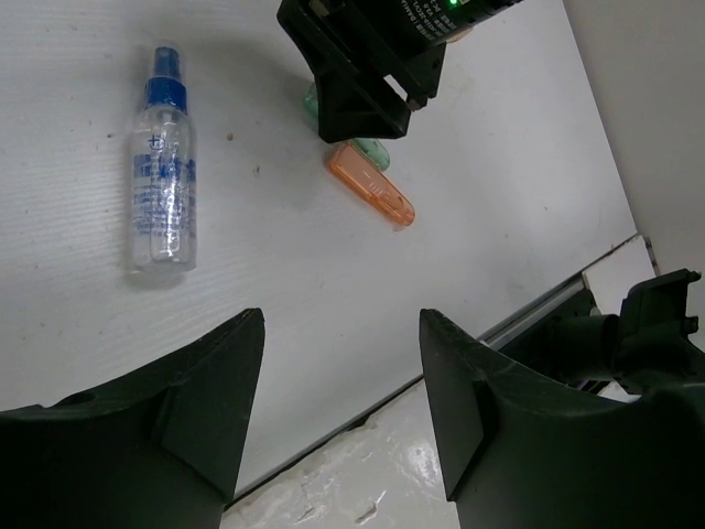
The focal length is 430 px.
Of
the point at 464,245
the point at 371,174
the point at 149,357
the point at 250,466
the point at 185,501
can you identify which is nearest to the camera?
the point at 185,501

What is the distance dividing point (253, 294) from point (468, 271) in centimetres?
20.9

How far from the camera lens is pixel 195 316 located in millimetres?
251

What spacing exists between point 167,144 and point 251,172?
63 mm

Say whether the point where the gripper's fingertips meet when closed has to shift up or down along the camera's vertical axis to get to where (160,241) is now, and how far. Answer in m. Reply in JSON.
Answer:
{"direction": "up", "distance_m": 0.031}

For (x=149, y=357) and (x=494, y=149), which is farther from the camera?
(x=494, y=149)

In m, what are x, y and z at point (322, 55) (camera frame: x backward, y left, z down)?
(-0.236, 0.018, -0.118)

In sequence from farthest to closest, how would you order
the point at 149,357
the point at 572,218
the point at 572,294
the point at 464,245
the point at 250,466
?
the point at 572,218
the point at 572,294
the point at 464,245
the point at 250,466
the point at 149,357

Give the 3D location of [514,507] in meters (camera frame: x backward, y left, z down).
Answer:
(-0.067, -0.025, 0.037)

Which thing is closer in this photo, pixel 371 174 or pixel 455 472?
pixel 455 472

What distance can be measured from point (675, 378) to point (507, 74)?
357 mm

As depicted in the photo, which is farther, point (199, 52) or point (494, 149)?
point (494, 149)

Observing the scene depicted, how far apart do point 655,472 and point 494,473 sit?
0.036 metres

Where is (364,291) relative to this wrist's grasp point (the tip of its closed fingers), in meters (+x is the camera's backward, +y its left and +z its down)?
(-0.175, -0.012, -0.001)

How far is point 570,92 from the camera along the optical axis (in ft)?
1.888

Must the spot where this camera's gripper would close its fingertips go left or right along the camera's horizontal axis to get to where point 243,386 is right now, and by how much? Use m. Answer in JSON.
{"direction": "left", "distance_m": 0.026}

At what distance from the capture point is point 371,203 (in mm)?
338

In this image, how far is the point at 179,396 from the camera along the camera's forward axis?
0.081 m

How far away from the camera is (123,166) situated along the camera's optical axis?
0.792ft

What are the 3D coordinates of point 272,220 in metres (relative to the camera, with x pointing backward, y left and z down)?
(-0.290, 0.056, -0.033)

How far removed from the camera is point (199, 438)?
0.091 metres

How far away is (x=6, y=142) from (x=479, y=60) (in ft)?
1.415

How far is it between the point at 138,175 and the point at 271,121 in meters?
0.108

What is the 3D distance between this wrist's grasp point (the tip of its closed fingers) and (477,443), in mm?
79

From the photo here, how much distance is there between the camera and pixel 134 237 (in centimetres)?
22.4

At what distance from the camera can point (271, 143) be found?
0.299 meters

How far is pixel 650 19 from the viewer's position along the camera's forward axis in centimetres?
55.4
